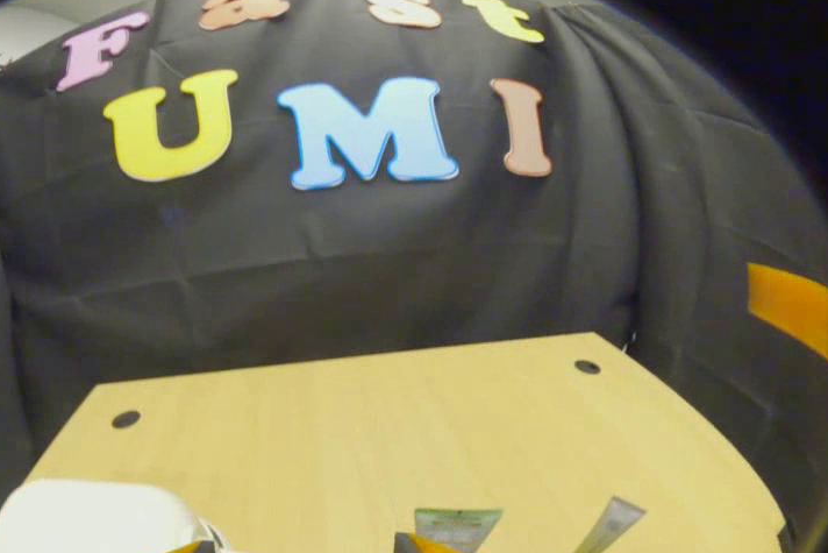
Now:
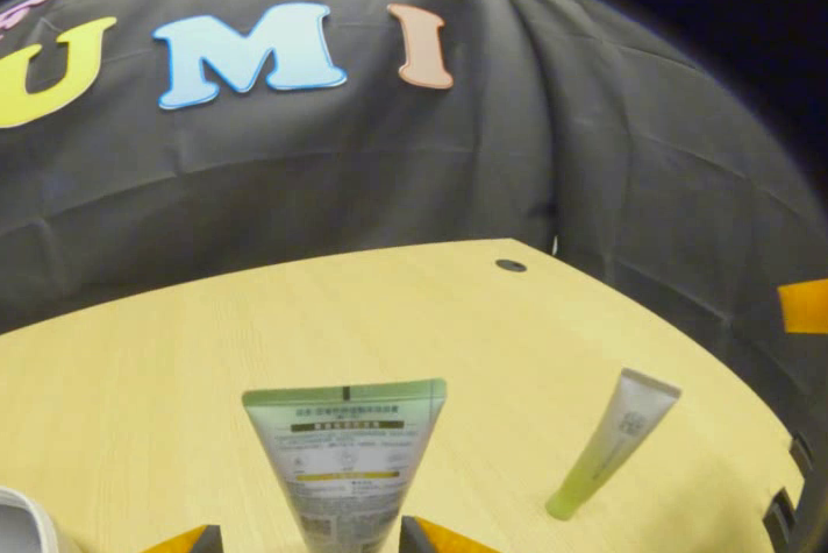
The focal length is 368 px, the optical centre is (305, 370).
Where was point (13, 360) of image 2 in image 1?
[164, 409]
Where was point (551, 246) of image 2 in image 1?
[628, 340]
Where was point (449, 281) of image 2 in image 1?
[528, 382]
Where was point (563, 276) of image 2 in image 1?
[631, 378]
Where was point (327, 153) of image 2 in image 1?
[440, 246]
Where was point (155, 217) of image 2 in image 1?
[289, 293]
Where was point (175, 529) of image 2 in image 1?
[302, 552]
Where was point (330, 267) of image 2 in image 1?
[435, 360]
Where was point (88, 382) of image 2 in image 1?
[239, 440]
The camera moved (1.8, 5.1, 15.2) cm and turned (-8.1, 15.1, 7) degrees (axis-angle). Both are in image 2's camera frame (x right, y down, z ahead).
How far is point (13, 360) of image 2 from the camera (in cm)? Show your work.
Same point in image 1: (164, 409)
Lens distortion: too large to triangulate
Estimated depth ≈ 45.4 cm
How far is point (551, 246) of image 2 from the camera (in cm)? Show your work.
Same point in image 1: (628, 340)
Lens distortion: too large to triangulate
Estimated depth ≈ 95.6 cm
